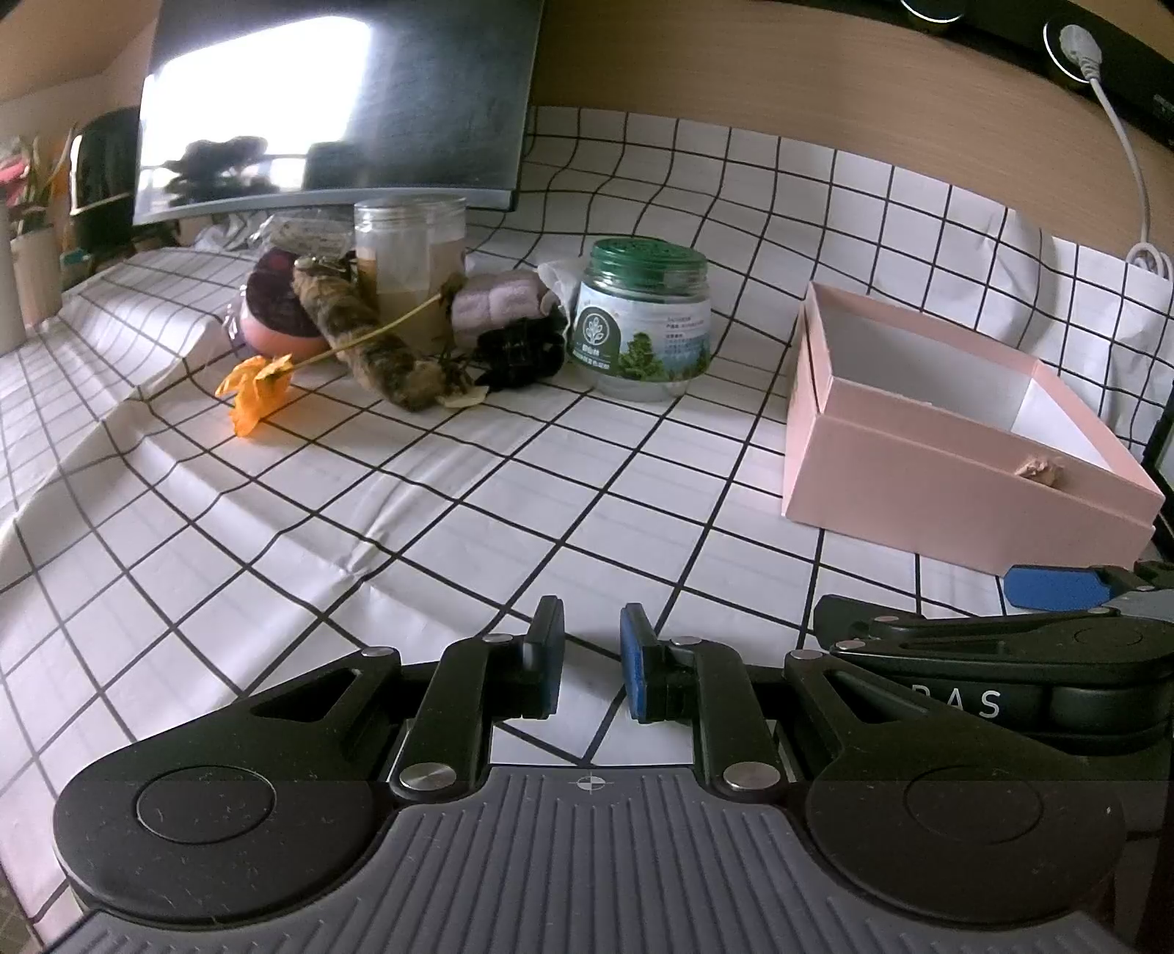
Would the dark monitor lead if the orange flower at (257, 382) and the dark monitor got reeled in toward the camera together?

No.

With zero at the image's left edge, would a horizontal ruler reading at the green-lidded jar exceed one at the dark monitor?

Yes.

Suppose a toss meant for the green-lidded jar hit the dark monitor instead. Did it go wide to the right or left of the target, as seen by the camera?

Left.

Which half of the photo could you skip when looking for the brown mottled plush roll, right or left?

Right.

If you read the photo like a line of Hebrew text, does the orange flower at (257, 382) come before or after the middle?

After.

